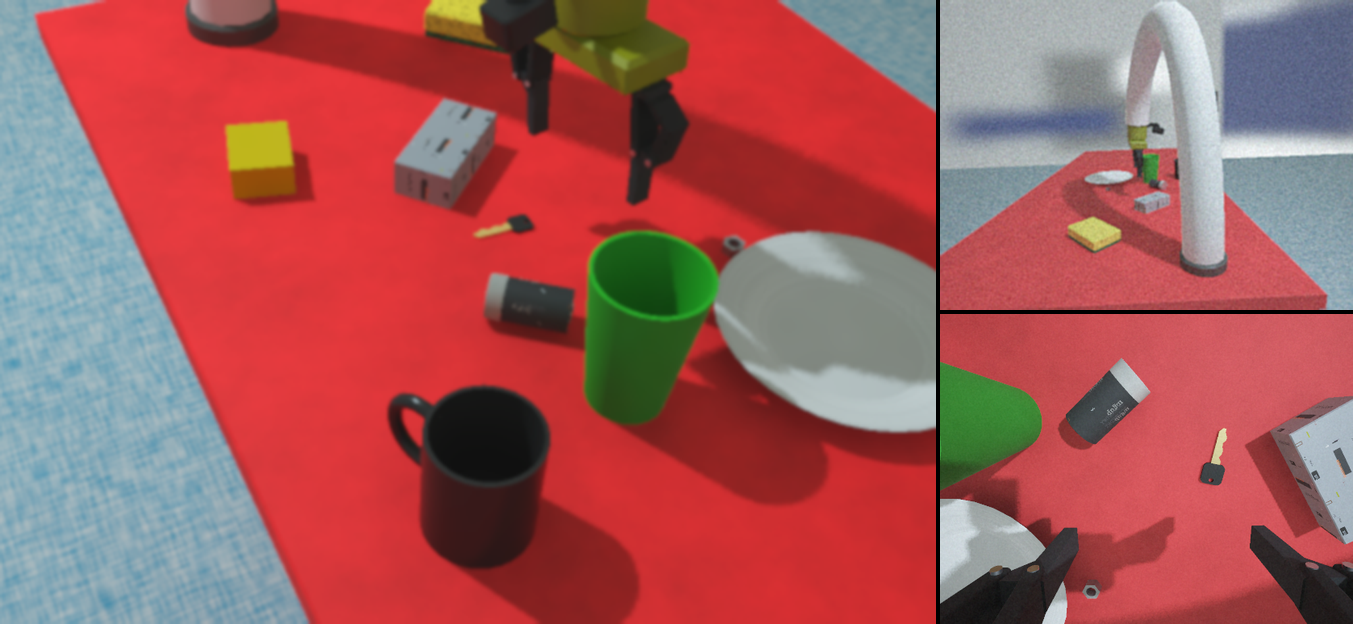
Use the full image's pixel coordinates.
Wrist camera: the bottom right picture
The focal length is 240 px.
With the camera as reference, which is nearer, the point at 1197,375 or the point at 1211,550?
the point at 1197,375

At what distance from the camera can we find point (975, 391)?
131 mm

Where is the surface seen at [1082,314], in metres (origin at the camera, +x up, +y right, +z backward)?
(0.123, -0.051, -0.188)

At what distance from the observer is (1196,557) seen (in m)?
0.233

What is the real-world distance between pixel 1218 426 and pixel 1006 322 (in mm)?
195

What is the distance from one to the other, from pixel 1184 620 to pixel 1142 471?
0.549ft

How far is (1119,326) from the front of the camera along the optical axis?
18.8 cm

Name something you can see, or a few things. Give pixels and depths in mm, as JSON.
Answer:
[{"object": "plate", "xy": [986, 547], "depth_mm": 242}, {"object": "box", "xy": [1323, 461], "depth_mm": 170}, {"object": "key", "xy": [1215, 465], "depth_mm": 206}, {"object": "battery", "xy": [1107, 403], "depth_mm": 171}, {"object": "nut", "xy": [1090, 592], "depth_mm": 247}, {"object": "cup", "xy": [981, 423], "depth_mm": 129}]

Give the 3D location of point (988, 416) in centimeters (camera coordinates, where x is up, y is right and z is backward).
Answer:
(3.0, -9.0, -13.5)

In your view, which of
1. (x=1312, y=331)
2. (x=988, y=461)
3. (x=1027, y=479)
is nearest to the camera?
(x=988, y=461)

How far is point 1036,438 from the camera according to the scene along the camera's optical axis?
210 mm

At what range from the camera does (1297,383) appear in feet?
0.620

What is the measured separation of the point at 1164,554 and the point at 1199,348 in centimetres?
18.8

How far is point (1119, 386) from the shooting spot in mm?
168

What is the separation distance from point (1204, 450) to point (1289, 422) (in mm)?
69

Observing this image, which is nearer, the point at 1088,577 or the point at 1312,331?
the point at 1312,331

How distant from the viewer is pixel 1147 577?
242mm

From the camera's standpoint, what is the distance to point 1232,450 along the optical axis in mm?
205
